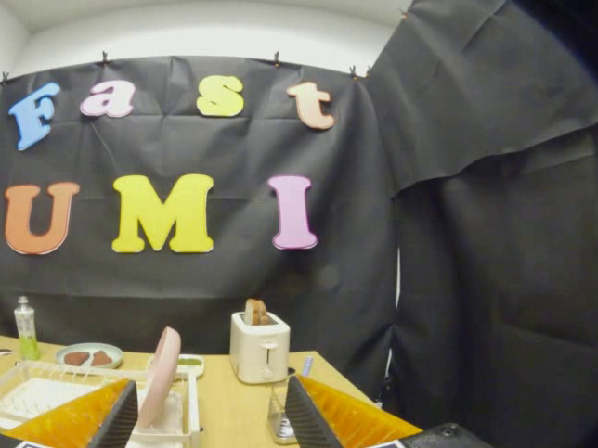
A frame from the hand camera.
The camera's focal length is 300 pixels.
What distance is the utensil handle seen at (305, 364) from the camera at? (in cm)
75.3
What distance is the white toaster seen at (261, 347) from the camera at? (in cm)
63.2
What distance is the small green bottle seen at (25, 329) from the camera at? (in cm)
49.6
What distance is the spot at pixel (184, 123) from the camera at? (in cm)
102.4
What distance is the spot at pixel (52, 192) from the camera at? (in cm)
79.3
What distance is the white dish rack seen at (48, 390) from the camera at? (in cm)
34.4
